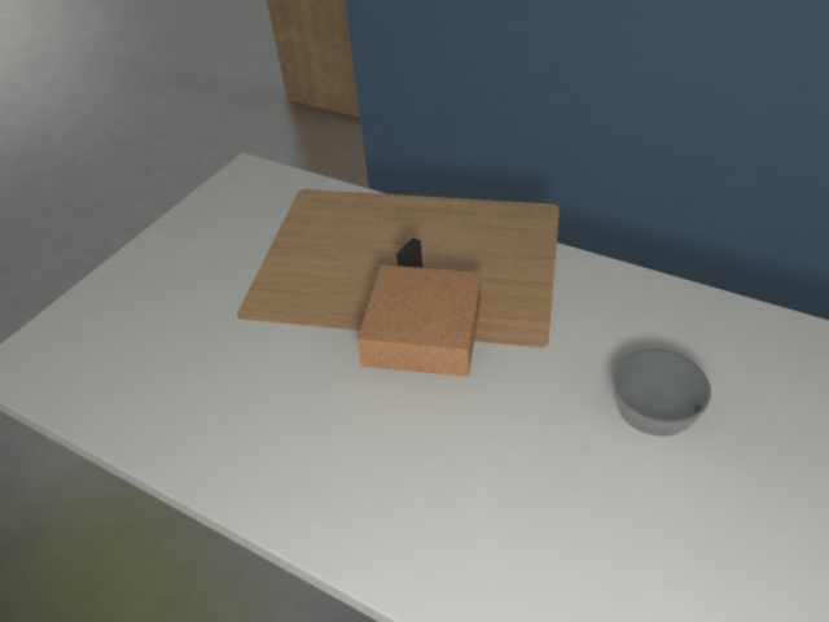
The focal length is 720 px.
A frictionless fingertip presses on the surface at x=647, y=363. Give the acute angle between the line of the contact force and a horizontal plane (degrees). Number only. 14
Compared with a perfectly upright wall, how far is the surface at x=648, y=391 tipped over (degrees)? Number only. 90
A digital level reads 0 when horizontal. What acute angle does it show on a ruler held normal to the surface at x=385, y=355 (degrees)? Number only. 0
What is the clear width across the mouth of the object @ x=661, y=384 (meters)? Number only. 0.095
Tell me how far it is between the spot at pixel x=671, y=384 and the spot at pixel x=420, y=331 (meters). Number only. 0.284
